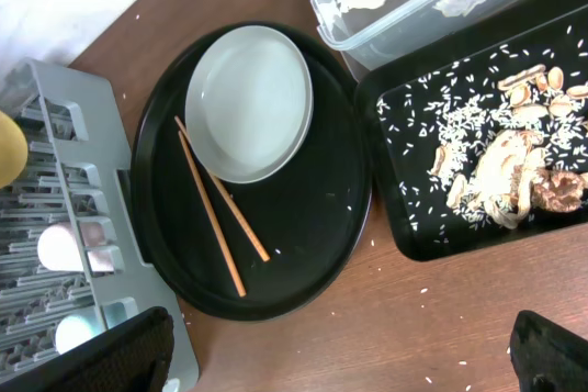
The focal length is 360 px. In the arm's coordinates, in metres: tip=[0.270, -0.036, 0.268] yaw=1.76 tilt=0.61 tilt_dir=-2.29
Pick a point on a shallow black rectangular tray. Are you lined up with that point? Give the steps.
Shallow black rectangular tray: at (530, 28)
Going straight down, the gripper lands at: (451, 243)
Offset right in the image ≈ 0.070 m
Offset up in the image ≈ 0.197 m
Image right, in the arm's axes = (cos(yaw), sin(yaw)) = (cos(1.76), sin(1.76)) = (-0.188, 0.982)
Image up, in the arm's axes = (-sin(yaw), cos(yaw)) = (-0.982, -0.188)
Move = offset right × image right + offset up × image up = 0.070 × (-0.188, 0.982) + 0.197 × (-0.982, -0.188) = (-0.207, 0.032) m
New position = tip + move = (0.270, -0.036) + (-0.207, 0.032) = (0.063, -0.004) m
Length of the move = √((-0.207)² + 0.032²) = 0.209 m
Lined up (within 0.02 m)? 0.209 ≥ 0.02, so no
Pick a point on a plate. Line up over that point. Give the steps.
Plate: at (249, 91)
Going straight down, the gripper lands at: (451, 243)
Offset right in the image ≈ -0.242 m
Offset up in the image ≈ 0.178 m
Image right, in the arm's axes = (cos(yaw), sin(yaw)) = (cos(1.76), sin(1.76)) = (-0.188, 0.982)
Image up, in the arm's axes = (-sin(yaw), cos(yaw)) = (-0.982, -0.188)
Move = offset right × image right + offset up × image up = -0.242 × (-0.188, 0.982) + 0.178 × (-0.982, -0.188) = (-0.129, -0.271) m
New position = tip + move = (0.270, -0.036) + (-0.129, -0.271) = (0.141, -0.307) m
Length of the move = √((-0.129)² + (-0.271)²) = 0.300 m
Already lined up (within 0.02 m)? 0.300 ≥ 0.02, so no
